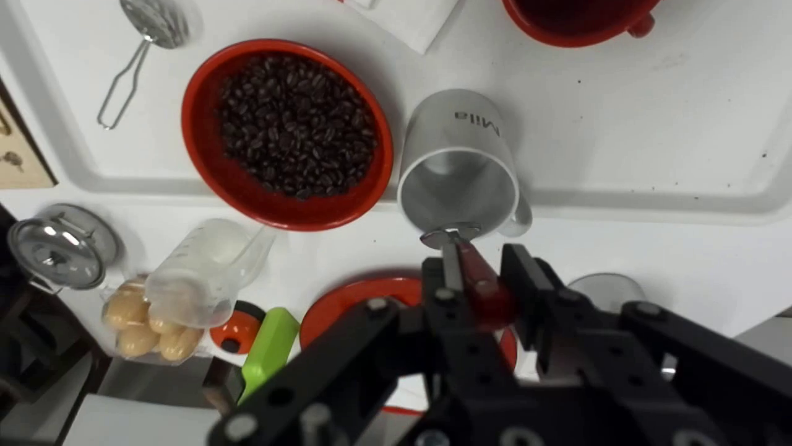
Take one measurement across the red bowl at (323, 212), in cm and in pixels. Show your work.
Physical span ~ 16.0 cm
Opposite edges: (191, 80), (383, 190)
Apparent span = sqrt((383 - 191)**2 + (190 - 80)**2) = 221 px
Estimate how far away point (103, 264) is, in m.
0.490
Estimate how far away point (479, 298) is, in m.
0.145
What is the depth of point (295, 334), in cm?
55.6
